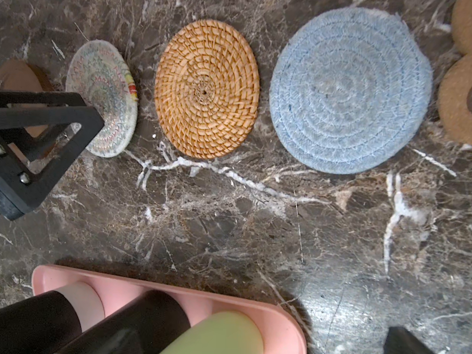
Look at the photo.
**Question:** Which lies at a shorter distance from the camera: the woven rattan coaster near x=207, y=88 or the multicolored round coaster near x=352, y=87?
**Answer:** The multicolored round coaster sits closer.

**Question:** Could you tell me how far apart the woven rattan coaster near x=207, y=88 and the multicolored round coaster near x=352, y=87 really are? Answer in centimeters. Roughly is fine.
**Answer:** I'd say 12 cm.

